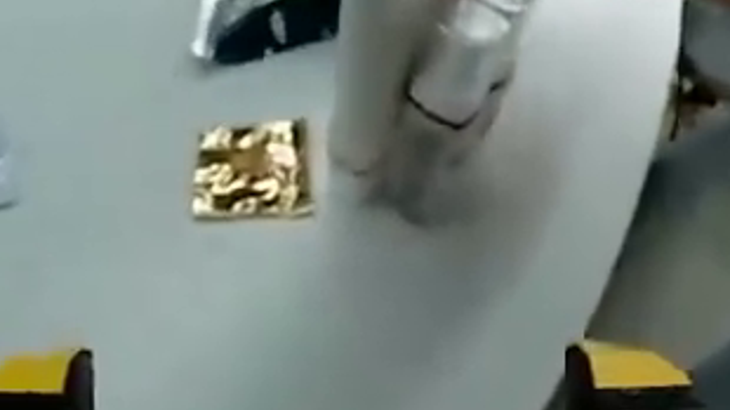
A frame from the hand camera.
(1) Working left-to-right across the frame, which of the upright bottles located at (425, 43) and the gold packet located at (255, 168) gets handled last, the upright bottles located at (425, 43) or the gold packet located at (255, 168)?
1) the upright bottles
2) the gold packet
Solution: 1) the upright bottles
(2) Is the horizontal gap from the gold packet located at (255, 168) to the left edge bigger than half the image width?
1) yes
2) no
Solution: 2) no
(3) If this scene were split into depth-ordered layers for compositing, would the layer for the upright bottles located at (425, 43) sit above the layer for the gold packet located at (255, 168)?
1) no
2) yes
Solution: 2) yes
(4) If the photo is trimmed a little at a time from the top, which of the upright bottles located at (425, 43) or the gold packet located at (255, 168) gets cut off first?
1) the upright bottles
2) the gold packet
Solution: 1) the upright bottles
